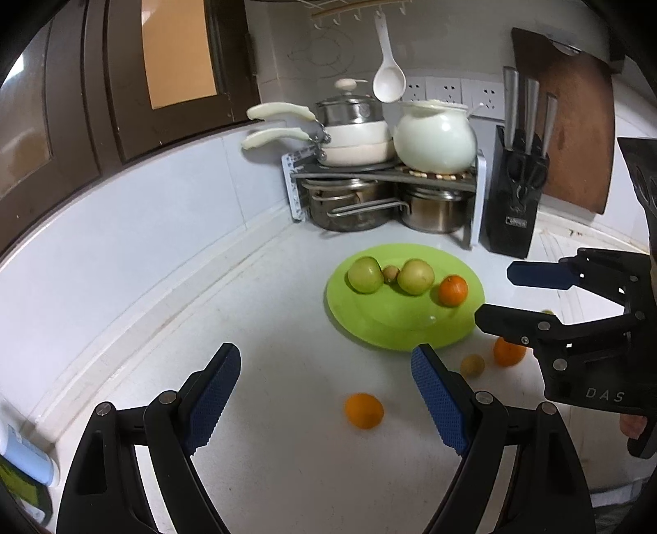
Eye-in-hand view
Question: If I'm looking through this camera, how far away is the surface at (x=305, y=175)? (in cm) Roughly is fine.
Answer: Approximately 48 cm

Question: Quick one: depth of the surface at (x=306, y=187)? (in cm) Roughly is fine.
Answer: Approximately 48 cm

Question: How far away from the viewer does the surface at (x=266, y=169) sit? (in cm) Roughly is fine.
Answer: Approximately 49 cm

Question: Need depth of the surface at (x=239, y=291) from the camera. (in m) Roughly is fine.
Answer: Approximately 0.41 m

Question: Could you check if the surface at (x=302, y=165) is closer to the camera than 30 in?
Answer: Yes

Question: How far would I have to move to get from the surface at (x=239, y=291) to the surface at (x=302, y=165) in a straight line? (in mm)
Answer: Approximately 304 mm

